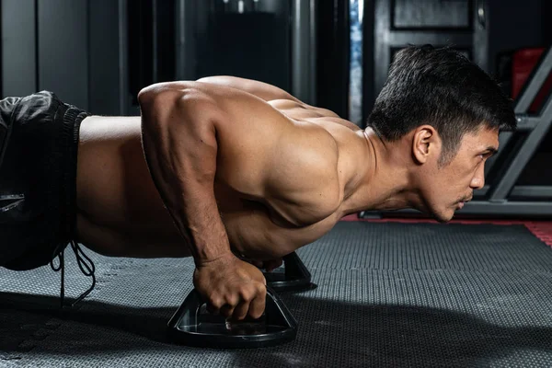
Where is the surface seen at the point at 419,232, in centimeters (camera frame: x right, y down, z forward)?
(56, 19, 296)

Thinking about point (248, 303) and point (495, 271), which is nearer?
point (248, 303)

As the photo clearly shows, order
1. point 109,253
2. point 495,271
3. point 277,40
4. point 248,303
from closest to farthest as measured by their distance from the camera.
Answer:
1. point 248,303
2. point 109,253
3. point 495,271
4. point 277,40

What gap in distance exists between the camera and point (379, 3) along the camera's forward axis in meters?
4.77

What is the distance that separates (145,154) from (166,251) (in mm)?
326

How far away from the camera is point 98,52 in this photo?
4.22 meters

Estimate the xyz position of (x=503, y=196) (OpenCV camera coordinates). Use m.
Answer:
(1.03, 0.06, 3.40)

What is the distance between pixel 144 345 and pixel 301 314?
40 centimetres

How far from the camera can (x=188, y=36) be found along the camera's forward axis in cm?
432

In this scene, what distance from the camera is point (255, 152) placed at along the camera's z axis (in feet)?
4.19

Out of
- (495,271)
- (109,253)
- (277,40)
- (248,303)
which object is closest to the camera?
(248,303)

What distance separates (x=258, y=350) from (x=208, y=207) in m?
0.28

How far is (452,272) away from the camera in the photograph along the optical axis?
83.4 inches

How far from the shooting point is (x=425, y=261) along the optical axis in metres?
2.30

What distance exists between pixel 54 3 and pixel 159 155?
3.09 metres

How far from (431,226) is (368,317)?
5.24 feet

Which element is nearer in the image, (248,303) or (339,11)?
(248,303)

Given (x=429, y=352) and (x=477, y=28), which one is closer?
(x=429, y=352)

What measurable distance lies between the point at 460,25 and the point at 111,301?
3.71 metres

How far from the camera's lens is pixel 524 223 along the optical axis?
3359 millimetres

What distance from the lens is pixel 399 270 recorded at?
214 cm

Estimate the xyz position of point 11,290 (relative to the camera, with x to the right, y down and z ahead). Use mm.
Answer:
(-651, 262, 1852)

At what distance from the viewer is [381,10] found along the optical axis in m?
4.77
